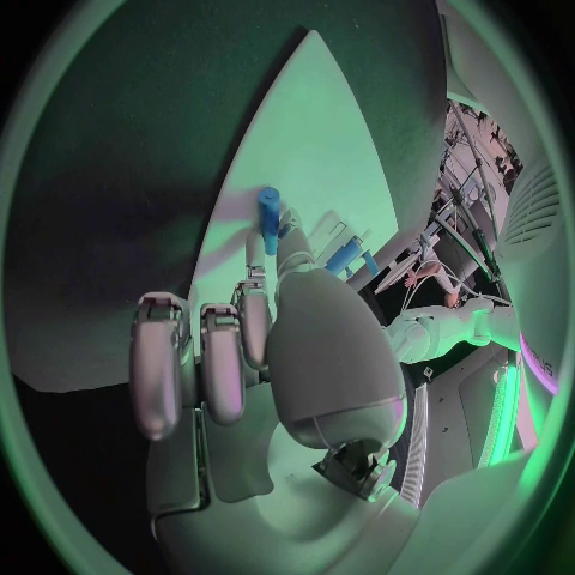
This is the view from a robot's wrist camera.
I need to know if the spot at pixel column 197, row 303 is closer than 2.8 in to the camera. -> No.
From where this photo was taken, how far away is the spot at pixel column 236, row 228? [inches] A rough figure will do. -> Maybe 5 in.
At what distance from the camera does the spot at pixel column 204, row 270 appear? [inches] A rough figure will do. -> That's 5 in.
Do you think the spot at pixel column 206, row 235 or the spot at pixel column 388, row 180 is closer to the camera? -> The spot at pixel column 206, row 235 sits closer.
